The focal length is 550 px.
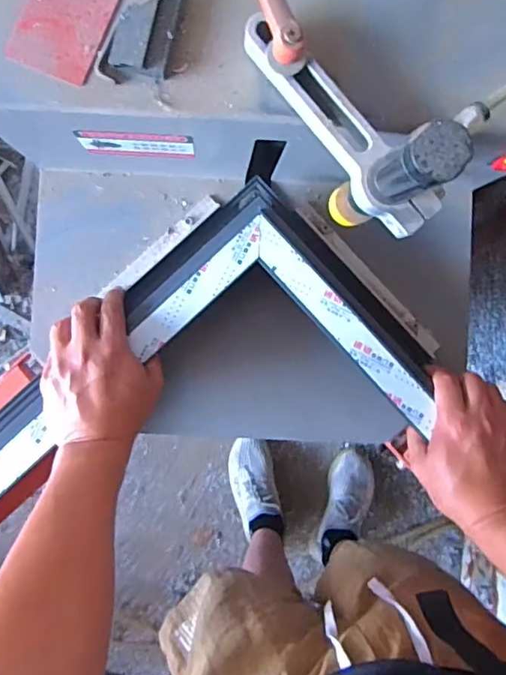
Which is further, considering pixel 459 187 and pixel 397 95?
pixel 459 187

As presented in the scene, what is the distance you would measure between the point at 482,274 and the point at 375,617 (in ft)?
3.339

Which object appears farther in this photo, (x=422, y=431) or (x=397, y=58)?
(x=422, y=431)

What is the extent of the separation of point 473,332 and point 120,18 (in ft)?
4.267

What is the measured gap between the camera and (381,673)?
523 mm

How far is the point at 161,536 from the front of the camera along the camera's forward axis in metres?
1.453

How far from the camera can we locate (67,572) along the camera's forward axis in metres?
0.399

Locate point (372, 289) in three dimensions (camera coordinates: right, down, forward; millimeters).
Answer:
(135, -57, 623)

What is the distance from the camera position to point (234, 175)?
0.612 meters

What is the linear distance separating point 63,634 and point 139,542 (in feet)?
3.753

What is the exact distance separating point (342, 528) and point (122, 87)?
120.2cm

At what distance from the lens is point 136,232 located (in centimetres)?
62.1

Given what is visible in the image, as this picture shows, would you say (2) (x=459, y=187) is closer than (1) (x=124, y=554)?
Yes

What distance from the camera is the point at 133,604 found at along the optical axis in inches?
57.39

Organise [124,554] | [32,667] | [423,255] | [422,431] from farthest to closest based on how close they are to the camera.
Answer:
[124,554] → [423,255] → [422,431] → [32,667]

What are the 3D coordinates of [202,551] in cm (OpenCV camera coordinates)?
(-13.2, 53.9, 146.4)

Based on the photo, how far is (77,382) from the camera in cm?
52.1

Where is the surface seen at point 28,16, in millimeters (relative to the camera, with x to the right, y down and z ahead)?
(-175, -252, 395)

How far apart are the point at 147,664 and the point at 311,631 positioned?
37.81 inches

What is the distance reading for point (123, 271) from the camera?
24.34 inches

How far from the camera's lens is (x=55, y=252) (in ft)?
1.998

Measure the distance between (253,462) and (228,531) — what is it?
0.214 metres

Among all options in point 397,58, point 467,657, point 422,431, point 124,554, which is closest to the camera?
point 397,58
